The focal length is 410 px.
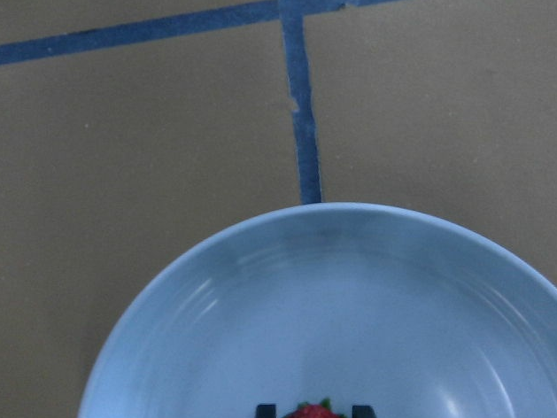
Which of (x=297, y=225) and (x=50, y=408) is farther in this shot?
(x=50, y=408)

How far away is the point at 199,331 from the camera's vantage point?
16.5 cm

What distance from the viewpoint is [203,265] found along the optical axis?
0.153 m

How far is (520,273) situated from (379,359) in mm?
61

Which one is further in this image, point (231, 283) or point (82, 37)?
point (82, 37)

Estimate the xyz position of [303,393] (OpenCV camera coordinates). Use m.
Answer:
(0.010, 0.074, 0.164)

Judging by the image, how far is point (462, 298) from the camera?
0.156 metres

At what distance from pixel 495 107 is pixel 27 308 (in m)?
0.218

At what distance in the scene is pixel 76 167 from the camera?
183 millimetres

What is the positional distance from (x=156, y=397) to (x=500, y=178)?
0.164 metres

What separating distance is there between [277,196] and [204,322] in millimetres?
60

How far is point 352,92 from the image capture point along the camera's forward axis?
172 millimetres

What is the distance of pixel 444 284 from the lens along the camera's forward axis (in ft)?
0.513

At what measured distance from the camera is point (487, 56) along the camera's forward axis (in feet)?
0.550

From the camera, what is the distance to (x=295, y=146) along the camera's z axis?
0.174 metres

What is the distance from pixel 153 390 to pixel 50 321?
0.190 ft

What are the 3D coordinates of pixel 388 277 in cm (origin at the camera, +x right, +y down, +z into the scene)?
(4.3, 2.7, 16.1)

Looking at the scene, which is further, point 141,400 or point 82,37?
point 82,37

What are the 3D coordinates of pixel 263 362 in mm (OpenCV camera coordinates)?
(-6, 62, 167)

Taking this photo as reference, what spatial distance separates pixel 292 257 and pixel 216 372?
0.058 meters

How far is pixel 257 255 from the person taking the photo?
0.156 meters
